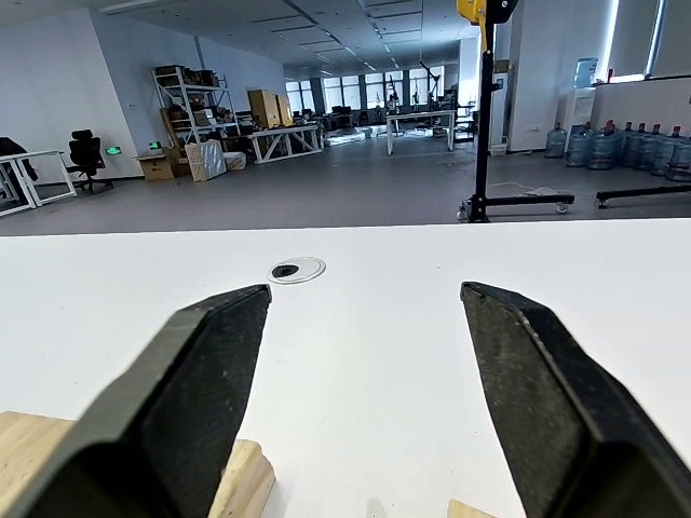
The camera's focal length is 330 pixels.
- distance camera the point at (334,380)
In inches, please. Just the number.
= 7.8
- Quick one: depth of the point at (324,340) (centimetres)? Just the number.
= 23.2
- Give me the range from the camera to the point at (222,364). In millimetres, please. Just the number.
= 71
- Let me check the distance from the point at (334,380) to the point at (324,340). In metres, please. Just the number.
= 0.038
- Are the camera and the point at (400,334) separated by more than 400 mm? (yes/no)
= no
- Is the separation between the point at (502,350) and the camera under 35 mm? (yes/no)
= no
